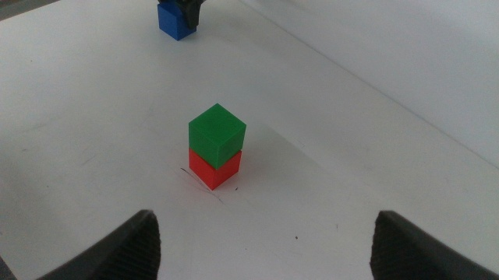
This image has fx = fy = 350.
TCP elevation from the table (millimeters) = 310
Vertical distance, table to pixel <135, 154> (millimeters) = 0
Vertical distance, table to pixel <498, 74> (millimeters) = 131
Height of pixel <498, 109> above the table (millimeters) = 85
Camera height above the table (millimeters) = 421
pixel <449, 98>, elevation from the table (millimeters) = 58
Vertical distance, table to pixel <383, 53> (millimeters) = 68
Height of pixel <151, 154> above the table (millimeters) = 0
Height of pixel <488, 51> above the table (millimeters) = 154
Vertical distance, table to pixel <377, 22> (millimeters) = 111
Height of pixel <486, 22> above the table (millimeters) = 188
